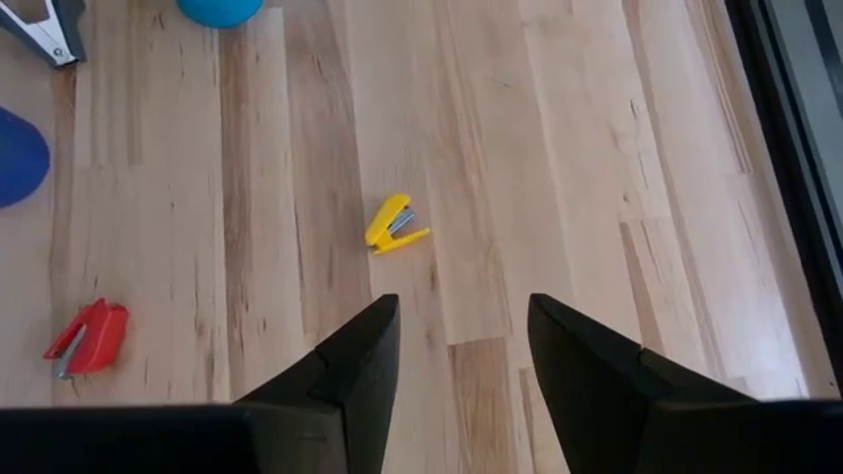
Operator: Is a small rightward camera yaw a good way to centre the blue tape roll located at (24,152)?
Robot: No.
Operator: When the wrist drifts left in the image from above the blue tape roll, is it going toward or away from the yellow stapler?
Robot: Away from.
